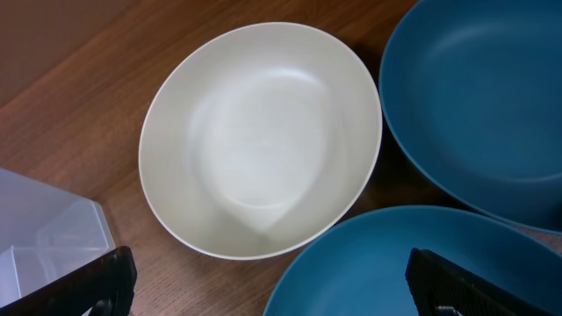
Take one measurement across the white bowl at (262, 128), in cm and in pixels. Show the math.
Actual size ≈ 20.2 cm
Edges: (169, 231), (350, 50)
Apparent size = sqrt((350 - 169)^2 + (231 - 50)^2) = 256 px
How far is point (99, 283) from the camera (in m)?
0.075
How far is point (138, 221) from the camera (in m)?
0.282
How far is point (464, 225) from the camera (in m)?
0.172
